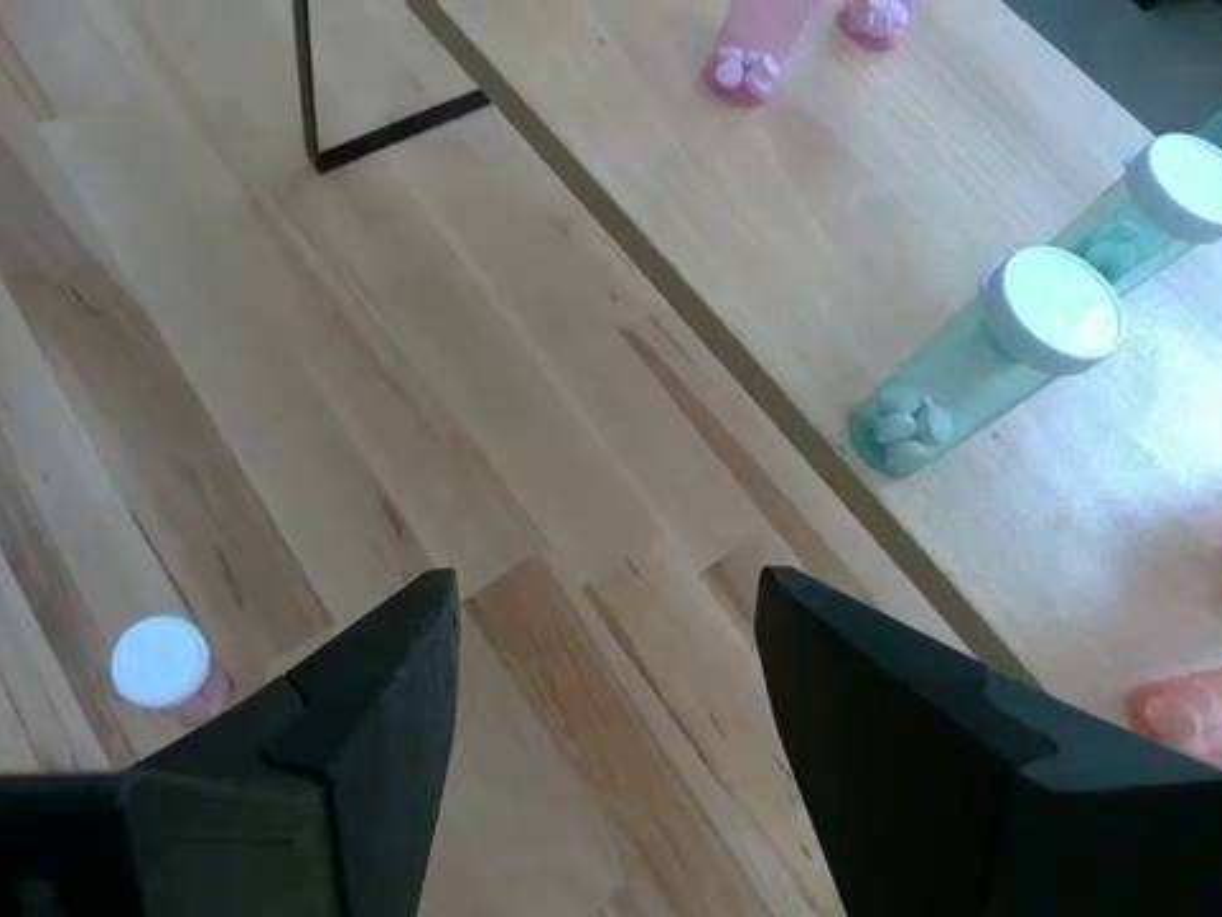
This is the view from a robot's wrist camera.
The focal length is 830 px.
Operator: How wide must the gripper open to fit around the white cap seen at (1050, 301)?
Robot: Around 1.0 inches.
